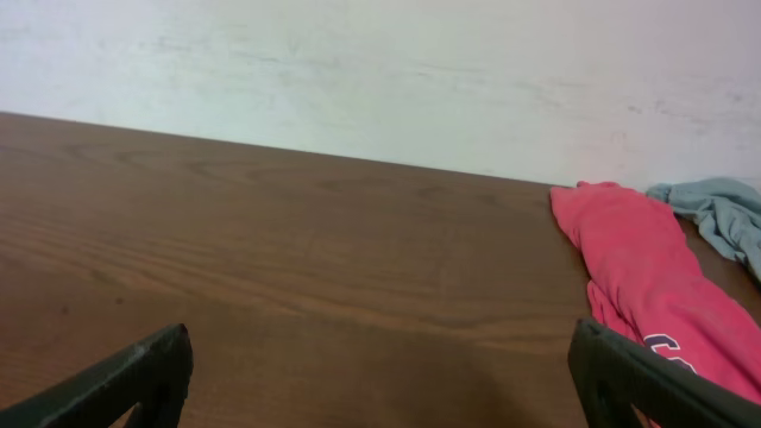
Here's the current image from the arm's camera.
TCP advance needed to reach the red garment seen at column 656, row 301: 0.197 metres
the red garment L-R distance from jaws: right: 0.239 metres
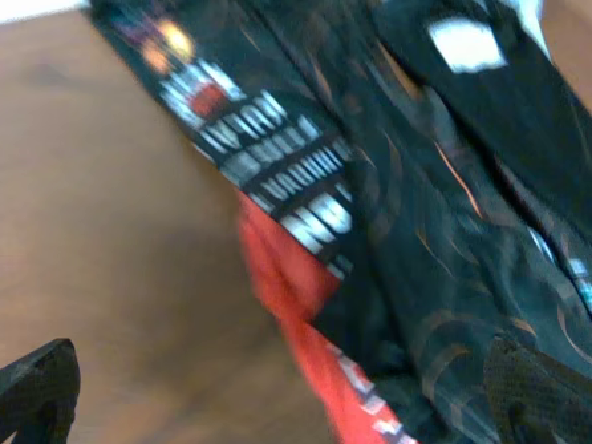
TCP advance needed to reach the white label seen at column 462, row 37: 0.274 metres
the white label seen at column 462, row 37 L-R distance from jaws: right: 0.136 metres
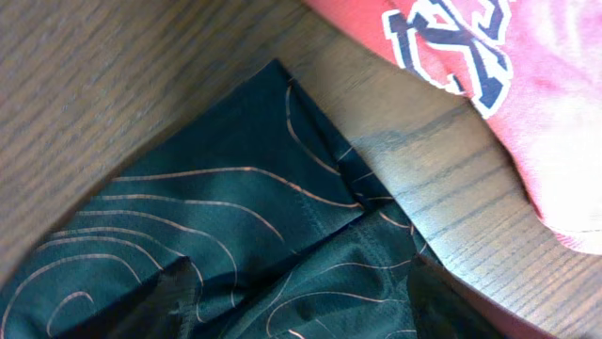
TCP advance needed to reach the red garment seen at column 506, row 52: 0.052 metres
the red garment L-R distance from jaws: right: 0.079 metres
